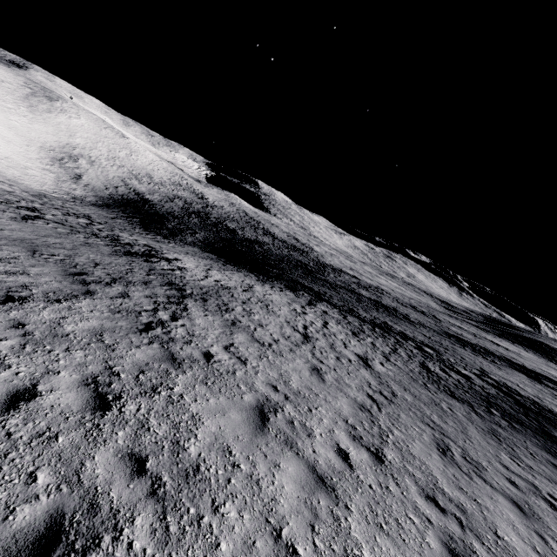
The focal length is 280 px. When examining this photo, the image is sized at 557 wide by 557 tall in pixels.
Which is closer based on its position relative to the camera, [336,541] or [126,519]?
[126,519]

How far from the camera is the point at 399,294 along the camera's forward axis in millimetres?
74750

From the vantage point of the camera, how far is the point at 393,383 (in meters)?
12.2

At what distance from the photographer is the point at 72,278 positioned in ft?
30.5

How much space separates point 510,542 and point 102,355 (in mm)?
8968

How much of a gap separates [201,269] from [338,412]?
1792 cm

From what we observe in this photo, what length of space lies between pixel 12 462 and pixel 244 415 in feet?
11.8

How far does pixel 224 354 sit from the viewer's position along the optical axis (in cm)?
823

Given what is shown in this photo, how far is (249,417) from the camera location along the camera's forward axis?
5828mm

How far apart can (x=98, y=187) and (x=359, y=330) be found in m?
71.3

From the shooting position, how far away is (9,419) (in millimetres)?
3666

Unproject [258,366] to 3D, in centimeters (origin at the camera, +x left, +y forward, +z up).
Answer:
(59, 839, -266)

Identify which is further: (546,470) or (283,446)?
(546,470)

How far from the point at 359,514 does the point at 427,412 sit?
24.2 feet

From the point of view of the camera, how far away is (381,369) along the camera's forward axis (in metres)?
13.6

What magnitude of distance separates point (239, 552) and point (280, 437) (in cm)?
240

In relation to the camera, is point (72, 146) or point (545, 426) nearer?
point (545, 426)

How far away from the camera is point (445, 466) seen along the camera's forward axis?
725 cm

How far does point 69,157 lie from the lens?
227 feet

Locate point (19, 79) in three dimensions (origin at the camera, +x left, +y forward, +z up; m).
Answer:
(72.81, 78.31, 55.92)

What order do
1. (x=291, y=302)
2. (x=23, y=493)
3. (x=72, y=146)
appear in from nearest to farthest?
(x=23, y=493)
(x=291, y=302)
(x=72, y=146)

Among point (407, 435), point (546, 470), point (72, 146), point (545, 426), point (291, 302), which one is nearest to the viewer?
point (407, 435)

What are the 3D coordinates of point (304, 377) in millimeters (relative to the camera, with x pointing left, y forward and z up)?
(-830, 9008, -3195)
